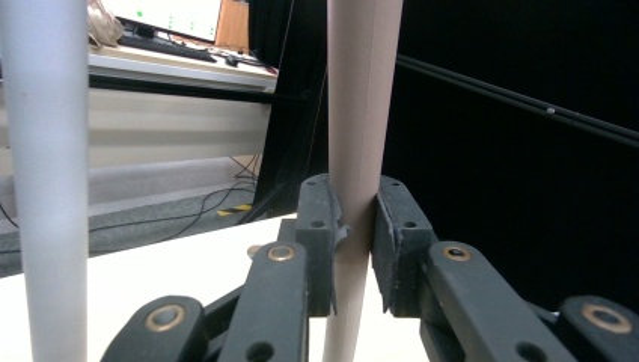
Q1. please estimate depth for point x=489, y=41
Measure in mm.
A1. Close to 1090 millimetres.

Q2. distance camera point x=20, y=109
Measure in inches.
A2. I'd estimate 3.4 inches.

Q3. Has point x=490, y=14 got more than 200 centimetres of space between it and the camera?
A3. no

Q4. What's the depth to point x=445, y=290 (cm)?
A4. Approximately 6.3 centimetres.

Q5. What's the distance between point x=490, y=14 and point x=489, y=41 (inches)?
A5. approx 3.3 inches

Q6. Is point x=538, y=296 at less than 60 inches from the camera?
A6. yes

